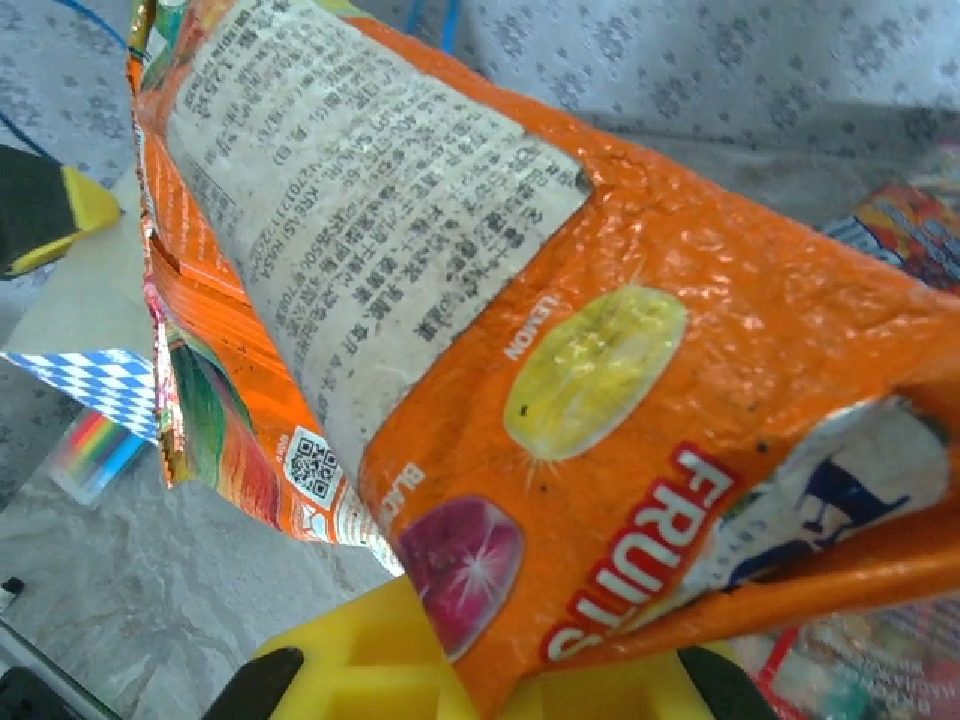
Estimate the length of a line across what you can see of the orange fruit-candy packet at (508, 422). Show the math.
Actual size ≈ 5.2 cm
Endpoints: (423, 601), (640, 147)
Size in the image = √((640 − 423)² + (601 − 147)²) = 503 px
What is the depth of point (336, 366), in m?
0.064
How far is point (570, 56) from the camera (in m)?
0.627
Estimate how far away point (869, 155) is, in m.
0.560
